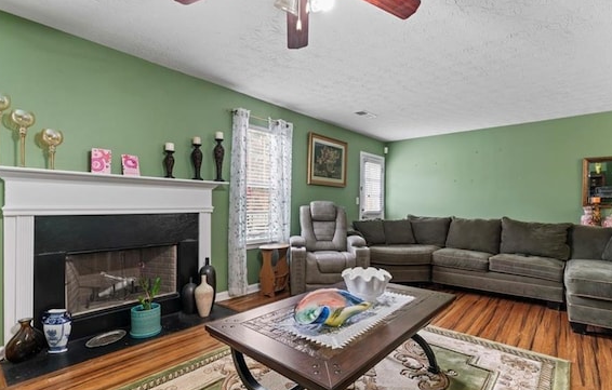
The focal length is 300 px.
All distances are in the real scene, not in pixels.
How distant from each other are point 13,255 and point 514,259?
4.58 m

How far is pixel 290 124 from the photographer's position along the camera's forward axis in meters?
3.98

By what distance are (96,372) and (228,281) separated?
4.99ft

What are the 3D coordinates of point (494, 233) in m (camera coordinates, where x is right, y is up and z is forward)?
(2.52, -0.52, 3.99)

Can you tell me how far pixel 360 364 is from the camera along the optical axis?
3.77ft

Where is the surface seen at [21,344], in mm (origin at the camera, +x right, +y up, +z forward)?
(-1862, -976, 2066)

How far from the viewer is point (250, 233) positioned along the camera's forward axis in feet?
12.1

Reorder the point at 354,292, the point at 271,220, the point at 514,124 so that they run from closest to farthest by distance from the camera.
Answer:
the point at 354,292 < the point at 271,220 < the point at 514,124

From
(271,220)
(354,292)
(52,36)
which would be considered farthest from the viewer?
(271,220)

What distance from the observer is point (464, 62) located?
2.65 metres

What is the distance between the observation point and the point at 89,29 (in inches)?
91.8

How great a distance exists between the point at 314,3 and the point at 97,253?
8.31ft

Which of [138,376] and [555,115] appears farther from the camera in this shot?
[555,115]

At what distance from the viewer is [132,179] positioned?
8.50 ft

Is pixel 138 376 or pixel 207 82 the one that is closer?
pixel 138 376

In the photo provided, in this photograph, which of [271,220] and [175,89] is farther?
[271,220]

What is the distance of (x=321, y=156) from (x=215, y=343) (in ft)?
9.69

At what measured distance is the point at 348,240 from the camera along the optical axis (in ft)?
13.1

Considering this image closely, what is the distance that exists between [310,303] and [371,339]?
0.35 meters

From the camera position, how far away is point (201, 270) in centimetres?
298

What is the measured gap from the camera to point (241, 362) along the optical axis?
1488 mm

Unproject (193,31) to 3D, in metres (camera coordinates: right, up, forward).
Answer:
(-0.85, 1.23, 2.32)

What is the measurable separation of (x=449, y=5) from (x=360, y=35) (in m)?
0.62
